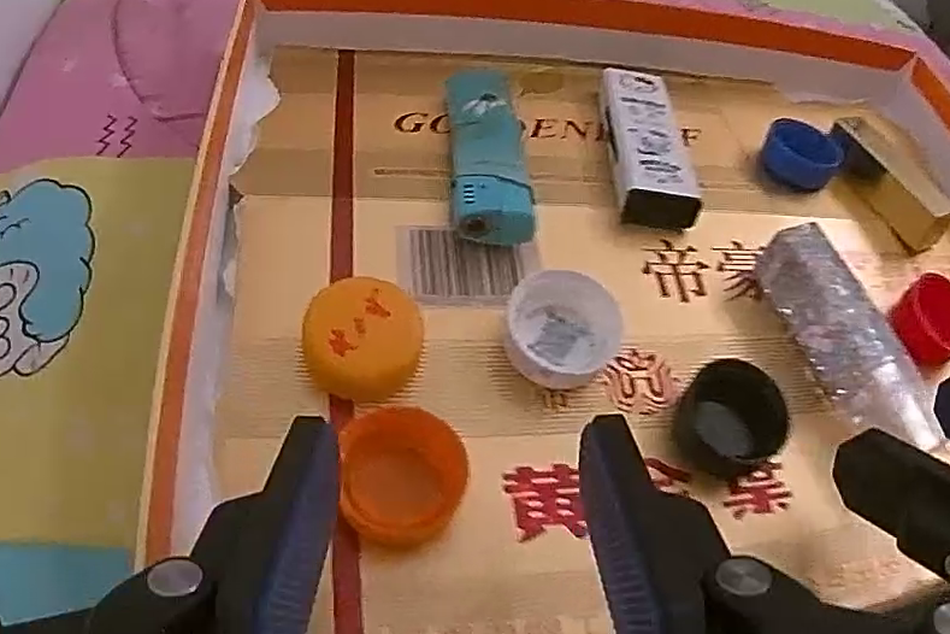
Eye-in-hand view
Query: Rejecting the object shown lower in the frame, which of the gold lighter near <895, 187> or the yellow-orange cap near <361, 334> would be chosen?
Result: the gold lighter
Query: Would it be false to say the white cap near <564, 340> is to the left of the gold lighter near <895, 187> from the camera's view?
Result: no
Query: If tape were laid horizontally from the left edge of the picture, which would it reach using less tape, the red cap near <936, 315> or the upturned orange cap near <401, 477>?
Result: the upturned orange cap
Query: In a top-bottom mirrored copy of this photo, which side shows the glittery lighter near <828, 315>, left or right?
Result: right
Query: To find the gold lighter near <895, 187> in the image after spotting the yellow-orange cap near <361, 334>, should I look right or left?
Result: right
